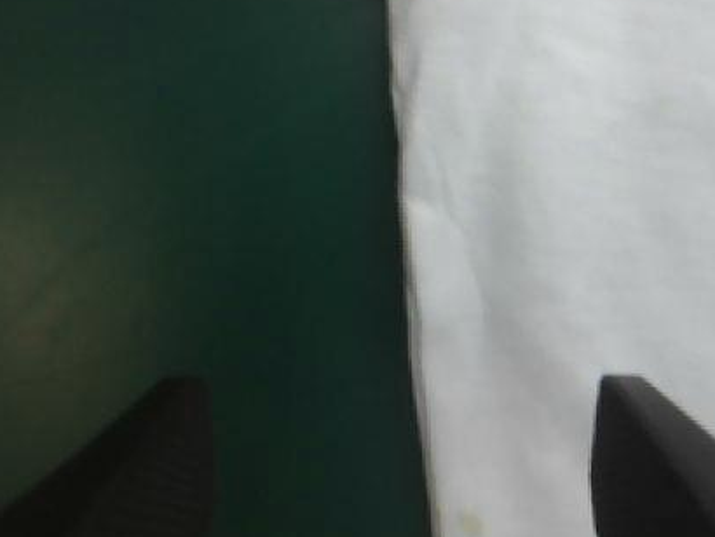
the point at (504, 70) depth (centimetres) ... 14.8
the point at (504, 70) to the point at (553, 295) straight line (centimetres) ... 4.1
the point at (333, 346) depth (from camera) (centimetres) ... 16.3
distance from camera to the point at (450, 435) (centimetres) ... 15.9
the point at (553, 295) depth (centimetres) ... 15.5
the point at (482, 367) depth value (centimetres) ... 15.6
